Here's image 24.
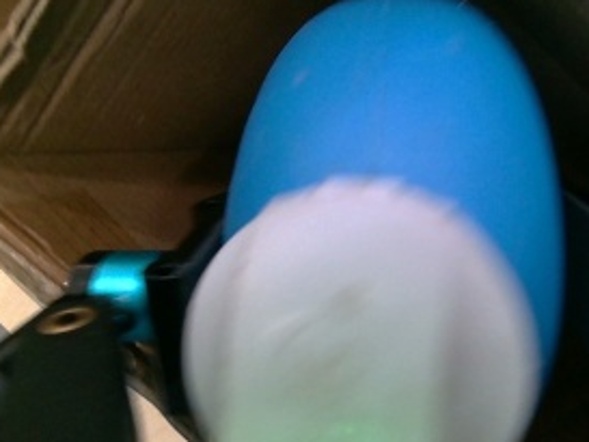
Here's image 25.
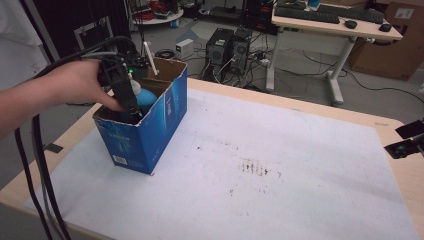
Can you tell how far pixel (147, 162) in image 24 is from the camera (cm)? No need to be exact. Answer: 14 cm
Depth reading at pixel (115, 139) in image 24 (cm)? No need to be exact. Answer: 12 cm
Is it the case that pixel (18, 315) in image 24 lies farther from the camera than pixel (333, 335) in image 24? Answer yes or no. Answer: yes
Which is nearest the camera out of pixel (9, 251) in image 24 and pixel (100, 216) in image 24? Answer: pixel (9, 251) in image 24
